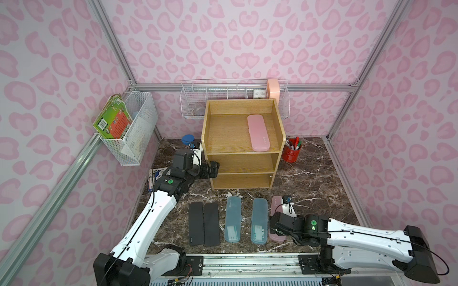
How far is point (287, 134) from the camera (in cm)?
126.7
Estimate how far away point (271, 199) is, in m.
0.941
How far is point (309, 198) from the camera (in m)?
0.947
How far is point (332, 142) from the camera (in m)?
1.263
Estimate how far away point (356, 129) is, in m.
1.027
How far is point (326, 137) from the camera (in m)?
1.263
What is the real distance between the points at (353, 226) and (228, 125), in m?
0.597
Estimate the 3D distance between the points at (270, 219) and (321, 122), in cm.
80.3
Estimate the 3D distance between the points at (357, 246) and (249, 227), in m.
0.468
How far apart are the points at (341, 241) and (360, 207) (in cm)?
61.1
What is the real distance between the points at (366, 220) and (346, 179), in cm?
24.2
